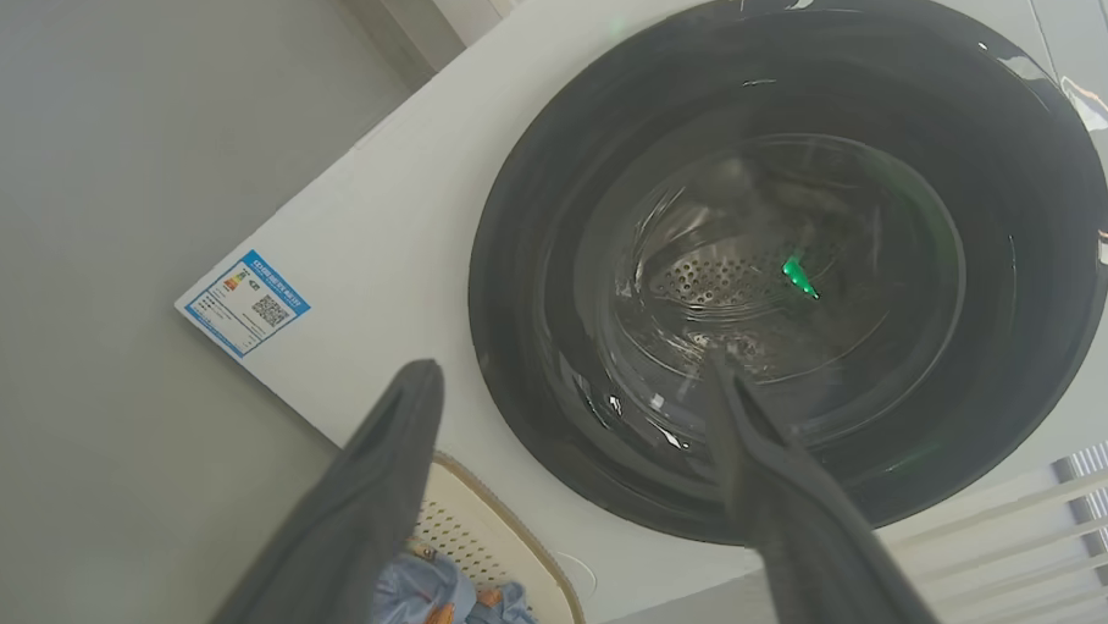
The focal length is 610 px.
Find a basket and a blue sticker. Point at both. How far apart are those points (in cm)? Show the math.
Basket: at (466, 525), depth ≈ 57.2 cm
Blue sticker: at (249, 303), depth ≈ 50.4 cm
Gap across the image ≈ 27.3 cm
Depth gap = 57.2 - 50.4 = 6.8 cm
Straight-line distance = sqrt(gap across the image^2 + depth gap^2) = sqrt(27.3^2 + 6.8^2) = 28.1 cm
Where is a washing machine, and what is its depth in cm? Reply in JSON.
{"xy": [780, 153], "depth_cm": 42.1}
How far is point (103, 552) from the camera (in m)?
0.406
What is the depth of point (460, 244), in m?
0.456
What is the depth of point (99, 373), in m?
0.463
